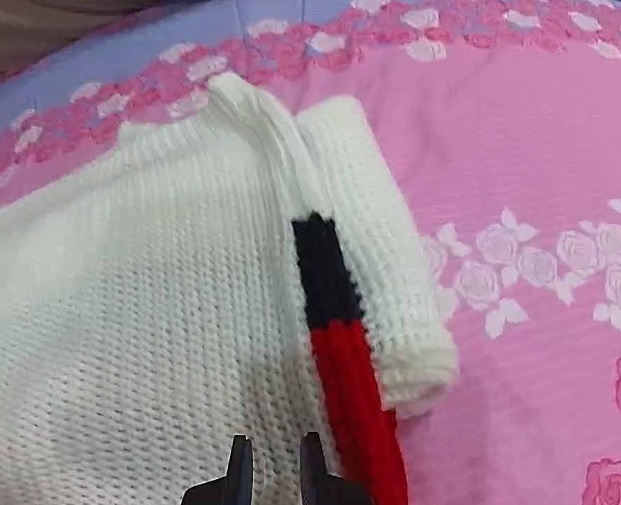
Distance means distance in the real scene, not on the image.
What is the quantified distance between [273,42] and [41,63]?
0.418m

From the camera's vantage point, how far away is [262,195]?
0.187 m

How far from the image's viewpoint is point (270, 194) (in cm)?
18.5

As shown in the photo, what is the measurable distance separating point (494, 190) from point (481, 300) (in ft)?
0.227

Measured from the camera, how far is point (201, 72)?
0.346m

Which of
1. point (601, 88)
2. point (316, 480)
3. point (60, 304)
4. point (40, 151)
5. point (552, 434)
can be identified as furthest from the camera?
point (40, 151)

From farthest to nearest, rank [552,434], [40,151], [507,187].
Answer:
[40,151] > [507,187] > [552,434]

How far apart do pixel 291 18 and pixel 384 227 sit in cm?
30.5

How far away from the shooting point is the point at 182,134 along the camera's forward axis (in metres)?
0.244

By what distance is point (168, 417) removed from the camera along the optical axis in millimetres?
135

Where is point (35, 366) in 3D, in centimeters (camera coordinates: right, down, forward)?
(-12.0, 4.4, 15.6)

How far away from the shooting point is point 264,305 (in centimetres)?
15.4

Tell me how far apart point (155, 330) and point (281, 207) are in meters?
0.071

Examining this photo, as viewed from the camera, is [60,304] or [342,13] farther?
[342,13]

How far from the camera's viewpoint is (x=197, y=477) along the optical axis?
125 millimetres

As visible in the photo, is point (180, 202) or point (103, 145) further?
point (103, 145)

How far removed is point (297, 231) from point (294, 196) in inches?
0.84

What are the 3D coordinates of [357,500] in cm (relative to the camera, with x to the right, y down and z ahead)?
(1.1, 5.2, 8.1)

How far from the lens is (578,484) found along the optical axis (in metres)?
0.128

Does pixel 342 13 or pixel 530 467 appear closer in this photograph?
pixel 530 467

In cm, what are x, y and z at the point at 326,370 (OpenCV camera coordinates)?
(0.5, 3.7, 13.2)

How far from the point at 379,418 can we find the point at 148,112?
300 mm

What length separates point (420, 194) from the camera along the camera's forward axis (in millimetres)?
221
